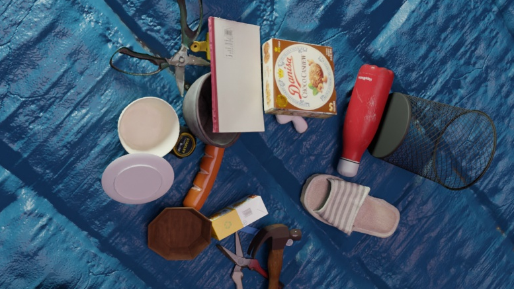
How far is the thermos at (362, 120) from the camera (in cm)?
129.4
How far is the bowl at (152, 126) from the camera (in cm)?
112.2
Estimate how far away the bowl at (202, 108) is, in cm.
114.5
